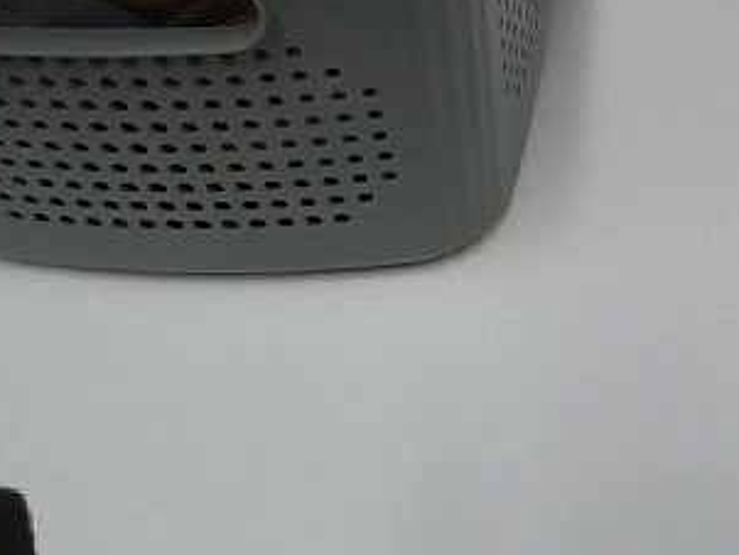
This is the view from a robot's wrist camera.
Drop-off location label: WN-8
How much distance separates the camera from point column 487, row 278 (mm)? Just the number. 469
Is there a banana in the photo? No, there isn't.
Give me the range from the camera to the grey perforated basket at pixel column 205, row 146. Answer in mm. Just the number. 432
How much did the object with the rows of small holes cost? Can't tell from the photo.
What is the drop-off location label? The drop-off location label is WN-8.
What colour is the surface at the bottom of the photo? White or very light grey.
